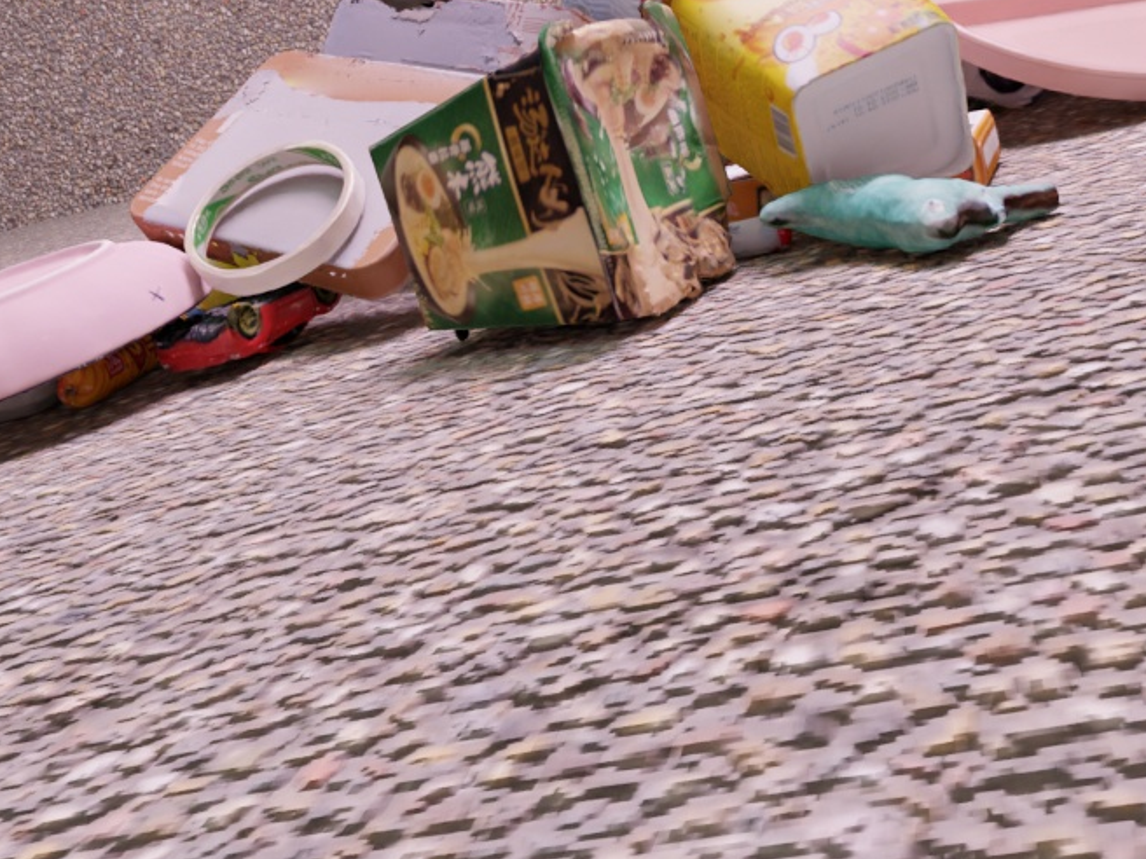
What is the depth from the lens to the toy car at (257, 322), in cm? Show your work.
Edges: (156, 350), (339, 297)
Real size across the view ≈ 9.0 cm
Apparent size = √((339 - 156)² + (350 - 297)²) = 191 px
Focal length ≈ 1600 px
Distance from the camera = focal length × real size / apparent size = 1600 × 9.0 / 191 = 75.4 cm
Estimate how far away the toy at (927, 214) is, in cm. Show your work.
Edges: (765, 205), (1033, 218)
Real size across the view ≈ 10.2 cm
Apparent size = √((1033 - 765)² + (218 - 205)²) = 268 px
Distance from the camera = focal length × real size / apparent size = 1600 × 10.2 / 268 = 60.9 cm
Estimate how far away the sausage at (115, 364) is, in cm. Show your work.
Edges: (58, 399), (156, 352)
Real size across the view ≈ 5.4 cm
Apparent size = √((156 - 58)² + (399 - 352)²) = 109 px
Distance from the camera = focal length × real size / apparent size = 1600 × 5.4 / 109 = 79.3 cm
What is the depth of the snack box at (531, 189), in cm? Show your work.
Edges: (396, 235), (714, 140)
Real size across the view ≈ 13.2 cm
Apparent size = √((714 - 396)² + (235 - 140)²) = 332 px
Distance from the camera = focal length × real size / apparent size = 1600 × 13.2 / 332 = 63.6 cm
